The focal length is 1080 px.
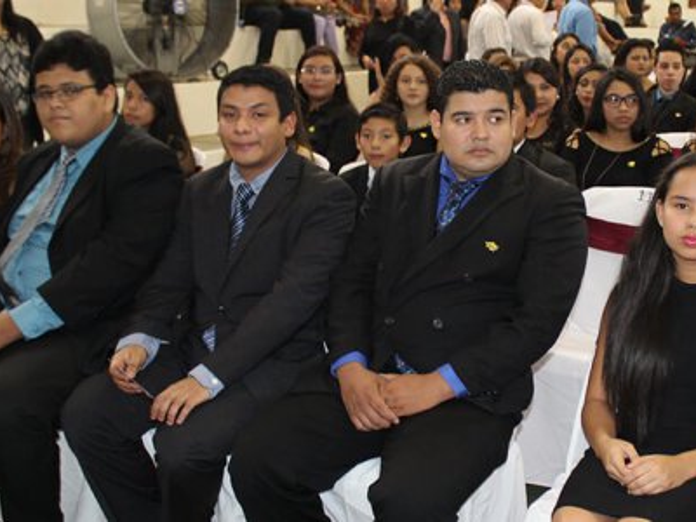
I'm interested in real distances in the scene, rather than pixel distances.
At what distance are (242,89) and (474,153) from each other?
0.69 m

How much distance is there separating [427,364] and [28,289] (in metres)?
1.23

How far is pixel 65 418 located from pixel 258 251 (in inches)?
24.8

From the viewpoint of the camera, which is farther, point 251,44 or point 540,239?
point 251,44

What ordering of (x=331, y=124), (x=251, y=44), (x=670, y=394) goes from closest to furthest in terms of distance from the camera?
(x=670, y=394), (x=331, y=124), (x=251, y=44)

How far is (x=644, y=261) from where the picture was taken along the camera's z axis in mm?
2380

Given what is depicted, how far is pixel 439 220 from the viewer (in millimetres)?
2703

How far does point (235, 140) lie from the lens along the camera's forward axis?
113 inches

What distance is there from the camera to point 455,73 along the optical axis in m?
2.68

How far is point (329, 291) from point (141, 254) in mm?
544

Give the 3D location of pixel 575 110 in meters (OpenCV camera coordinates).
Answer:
(1.18, -0.79, 5.53)

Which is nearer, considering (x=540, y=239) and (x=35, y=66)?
(x=540, y=239)

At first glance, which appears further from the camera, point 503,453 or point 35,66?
point 35,66

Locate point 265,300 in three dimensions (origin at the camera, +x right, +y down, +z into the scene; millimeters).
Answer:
(-206, 99, 2768)

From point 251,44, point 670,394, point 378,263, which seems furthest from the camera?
point 251,44

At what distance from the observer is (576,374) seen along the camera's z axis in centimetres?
305

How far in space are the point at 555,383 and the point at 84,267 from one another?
1359 millimetres

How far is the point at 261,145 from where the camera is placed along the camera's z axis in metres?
2.89

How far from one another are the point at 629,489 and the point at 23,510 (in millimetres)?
1607

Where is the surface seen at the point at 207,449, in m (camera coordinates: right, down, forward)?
(-0.33, 0.45, 2.60)

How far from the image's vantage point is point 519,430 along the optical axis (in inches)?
118

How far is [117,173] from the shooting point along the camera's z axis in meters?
3.04

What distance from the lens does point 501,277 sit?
261cm
